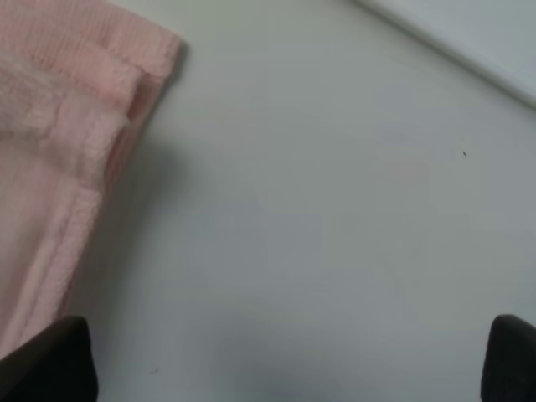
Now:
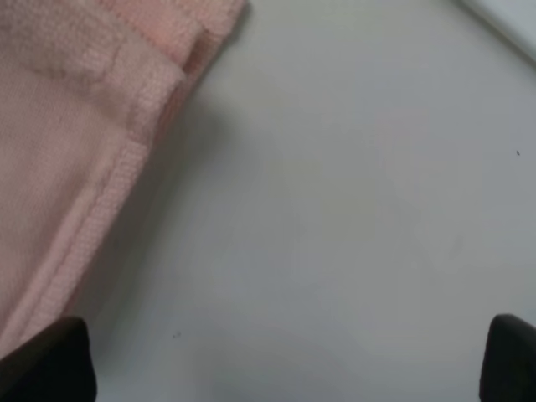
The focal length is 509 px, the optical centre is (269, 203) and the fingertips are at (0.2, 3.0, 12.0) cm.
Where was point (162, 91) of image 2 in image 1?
[106, 139]
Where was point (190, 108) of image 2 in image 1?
[141, 147]
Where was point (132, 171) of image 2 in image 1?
[88, 217]
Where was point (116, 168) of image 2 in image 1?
[73, 217]
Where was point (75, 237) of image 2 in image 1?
[41, 288]
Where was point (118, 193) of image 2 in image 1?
[77, 240]
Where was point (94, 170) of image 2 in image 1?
[51, 221]
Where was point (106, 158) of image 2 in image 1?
[62, 208]
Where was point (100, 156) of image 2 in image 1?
[55, 207]
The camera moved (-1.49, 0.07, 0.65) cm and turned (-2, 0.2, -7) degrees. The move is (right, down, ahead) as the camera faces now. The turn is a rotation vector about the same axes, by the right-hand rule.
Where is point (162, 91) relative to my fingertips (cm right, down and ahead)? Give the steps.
Match in image 1: (106, 139)
Lens distortion: small
Corrected for the turn = (106, 139) rotated by (2, -0.2, 7) degrees = (113, 101)
Parallax in x = 113 - 162 = -49 px
Pixels from centre = 113 - 269 = -156 px
Depth = (focal length * move right - pixels from centre * move ahead) / parallax = (509 * (-1.49) - (-156) * 0.65) / (-49) = (-758.41 - (-101.4)) / (-49) = -657.01 / (-49) = 13.4 cm
Right of the camera = (x - centre x) * depth / focal length = (162 - 269) * 13.4 / 509 = -2.8 cm
Down from the camera = (y - centre y) * depth / focal length = (91 - 203) * 13.4 / 509 = -2.9 cm
Offset = (right, down, depth) - fingertips = (-2.8, -2.9, 13.4) - (0.2, 3.0, 12.0) = (-3.0, -5.9, 1.4) cm
Between the fingers? no
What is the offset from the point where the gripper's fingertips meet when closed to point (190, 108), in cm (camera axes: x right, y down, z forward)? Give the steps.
Match in image 1: (141, 147)
Lens distortion: small
Corrected for the turn = (141, 147) rotated by (2, -0.2, 7) degrees = (147, 114)
Parallax in x = 147 - 190 = -43 px
Pixels from centre = 147 - 269 = -122 px
Depth = (focal length * move right - pixels from centre * move ahead) / parallax = (509 * (-1.49) - (-122) * 0.65) / (-43) = (-758.41 - (-79.3)) / (-43) = -679.11 / (-43) = 15.8 cm
Right of the camera = (x - centre x) * depth / focal length = (190 - 269) * 15.8 / 509 = -2.5 cm
Down from the camera = (y - centre y) * depth / focal length = (108 - 203) * 15.8 / 509 = -2.9 cm
Offset = (right, down, depth) - fingertips = (-2.5, -2.9, 15.8) - (0.2, 3.0, 12.0) = (-2.7, -5.9, 3.8) cm
Between the fingers? no
